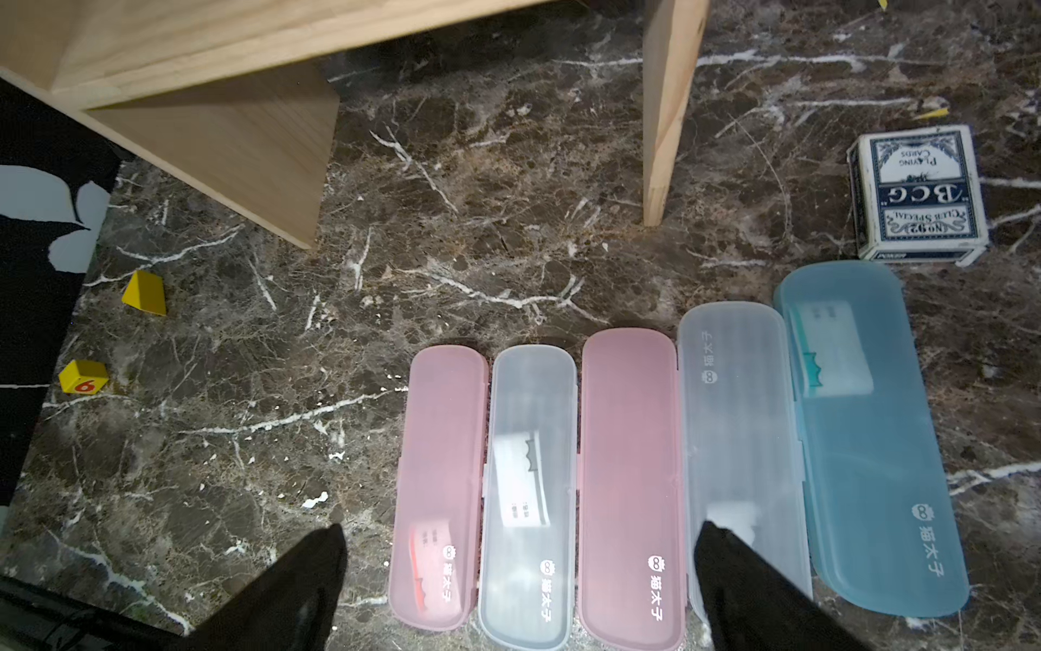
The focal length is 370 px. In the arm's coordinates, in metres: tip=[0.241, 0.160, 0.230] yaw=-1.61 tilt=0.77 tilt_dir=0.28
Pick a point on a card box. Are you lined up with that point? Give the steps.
Card box: pixel (918, 192)
Where the gripper would land if lowered straight down: (593, 473)
Gap right in the picture ≈ 0.244 m
Gap up in the picture ≈ 0.189 m
Picture right, in the arm's axes = (cos(yaw), sin(yaw)) = (cos(-1.61), sin(-1.61)) = (-0.039, -0.999)
Picture up, in the arm's axes = (-sin(yaw), cos(yaw)) = (0.999, -0.039)
Move = gap right × picture right + gap up × picture up = 0.244 × (-0.039, -0.999) + 0.189 × (0.999, -0.039) = (0.179, -0.251) m
Target = tip + move = (0.241, 0.160) + (0.179, -0.251) = (0.420, -0.091) m
Distance to move = √(0.179² + (-0.251)²) = 0.308 m
Lined up (within 0.02 m)? 0.308 ≥ 0.02, so no
